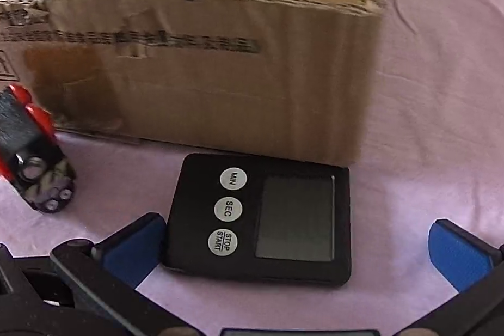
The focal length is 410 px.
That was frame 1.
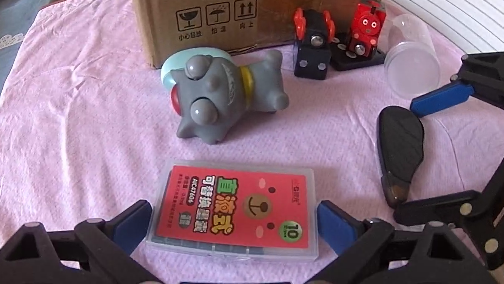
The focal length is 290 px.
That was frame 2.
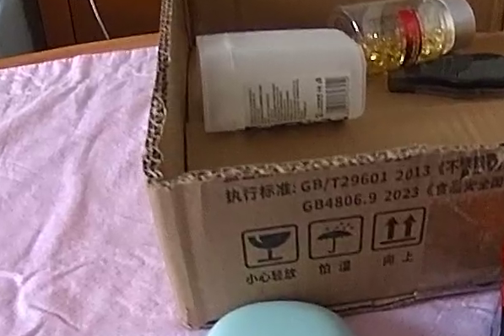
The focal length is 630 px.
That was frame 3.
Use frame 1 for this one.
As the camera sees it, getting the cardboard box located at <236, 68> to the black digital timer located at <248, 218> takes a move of 0.1 in to the right, 2.1 in down and 0.6 in forward.
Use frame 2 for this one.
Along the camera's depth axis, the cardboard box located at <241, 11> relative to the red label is farther.
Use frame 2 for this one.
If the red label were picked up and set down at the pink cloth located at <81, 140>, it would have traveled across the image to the left.
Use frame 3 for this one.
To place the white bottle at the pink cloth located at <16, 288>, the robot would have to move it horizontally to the left in the image.
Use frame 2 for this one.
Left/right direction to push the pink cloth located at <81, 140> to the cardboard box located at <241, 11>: right.
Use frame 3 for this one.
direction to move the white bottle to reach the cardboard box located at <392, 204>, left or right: right
